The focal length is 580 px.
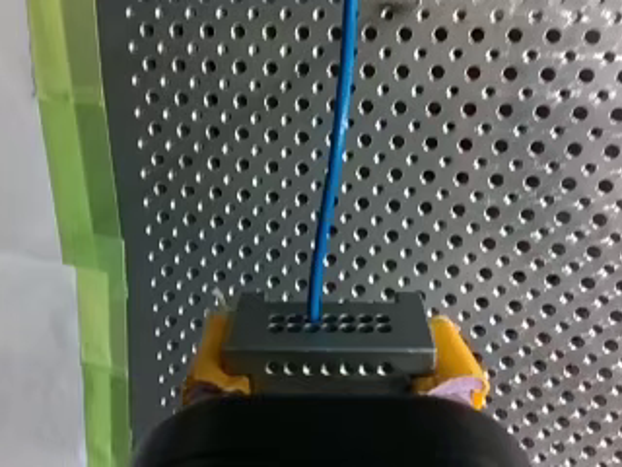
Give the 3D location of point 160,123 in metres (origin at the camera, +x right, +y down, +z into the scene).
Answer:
(-0.099, -0.072, 0.390)

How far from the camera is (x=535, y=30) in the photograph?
0.322 meters

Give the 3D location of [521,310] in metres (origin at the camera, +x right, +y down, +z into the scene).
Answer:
(0.135, 0.049, 0.372)

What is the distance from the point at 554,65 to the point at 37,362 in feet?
1.449

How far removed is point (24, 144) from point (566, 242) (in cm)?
36.9

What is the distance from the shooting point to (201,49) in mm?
368

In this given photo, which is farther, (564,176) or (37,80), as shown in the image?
(37,80)

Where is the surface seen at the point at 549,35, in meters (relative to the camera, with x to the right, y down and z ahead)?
(0.130, -0.108, 0.322)

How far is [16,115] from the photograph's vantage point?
1.358 feet

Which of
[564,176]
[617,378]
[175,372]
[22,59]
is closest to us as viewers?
[564,176]

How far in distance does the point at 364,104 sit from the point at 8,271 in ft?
1.004

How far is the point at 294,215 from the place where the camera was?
1.273 feet

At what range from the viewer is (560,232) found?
0.352m

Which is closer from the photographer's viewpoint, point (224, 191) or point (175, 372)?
point (224, 191)

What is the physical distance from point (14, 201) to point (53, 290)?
0.073 m

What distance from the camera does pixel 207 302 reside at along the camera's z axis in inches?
16.70

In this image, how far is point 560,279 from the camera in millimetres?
361

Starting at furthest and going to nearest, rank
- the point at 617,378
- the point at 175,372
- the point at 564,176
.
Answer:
the point at 175,372
the point at 617,378
the point at 564,176

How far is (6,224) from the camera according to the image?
445 millimetres

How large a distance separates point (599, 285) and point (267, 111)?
0.758 ft

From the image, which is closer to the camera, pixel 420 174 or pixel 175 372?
pixel 420 174

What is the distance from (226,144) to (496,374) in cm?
23.6

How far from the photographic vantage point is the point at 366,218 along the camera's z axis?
377mm
